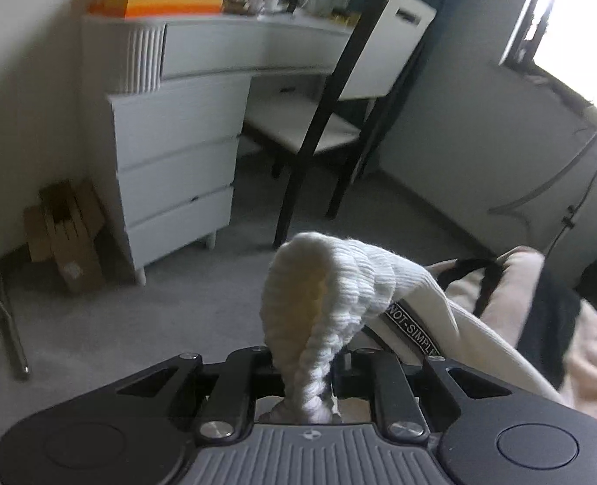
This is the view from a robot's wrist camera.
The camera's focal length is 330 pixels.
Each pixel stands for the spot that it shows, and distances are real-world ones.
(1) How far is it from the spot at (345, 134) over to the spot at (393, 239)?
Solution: 51.3 centimetres
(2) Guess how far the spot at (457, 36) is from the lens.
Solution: 112.5 centimetres
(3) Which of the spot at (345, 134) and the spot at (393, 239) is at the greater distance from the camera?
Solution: the spot at (393, 239)
